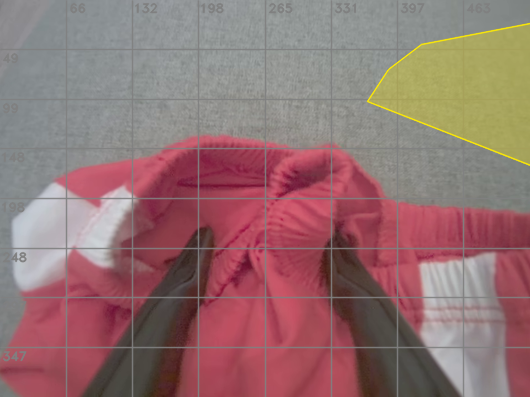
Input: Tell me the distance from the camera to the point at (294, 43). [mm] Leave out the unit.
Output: 141
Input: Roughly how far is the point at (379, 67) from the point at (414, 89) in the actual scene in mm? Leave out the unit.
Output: 21
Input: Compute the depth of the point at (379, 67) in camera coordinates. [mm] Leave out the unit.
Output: 136
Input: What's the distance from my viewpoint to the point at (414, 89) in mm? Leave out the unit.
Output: 132
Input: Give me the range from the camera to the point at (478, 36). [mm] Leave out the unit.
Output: 143
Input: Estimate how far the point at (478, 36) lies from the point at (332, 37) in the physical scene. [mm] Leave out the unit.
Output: 83
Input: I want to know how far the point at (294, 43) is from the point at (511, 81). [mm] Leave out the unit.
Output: 116
